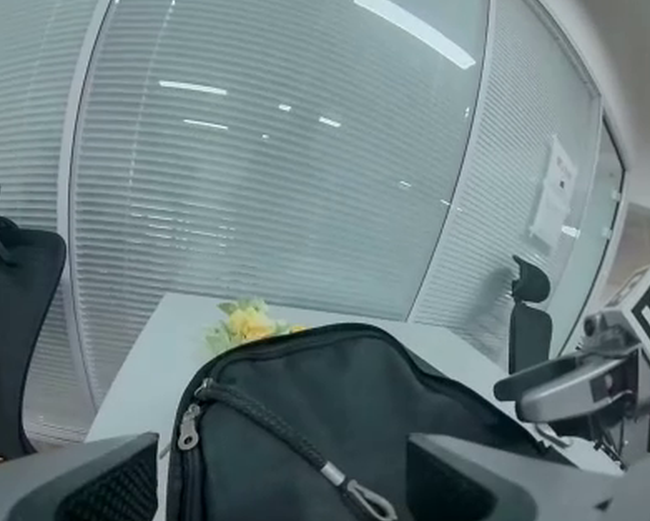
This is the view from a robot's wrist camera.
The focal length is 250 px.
estimated 3D distance, the point at (288, 500) to the point at (349, 375)	5 inches
distance camera to the point at (265, 90)	22 inches
distance from camera to the point at (394, 426)	8 inches
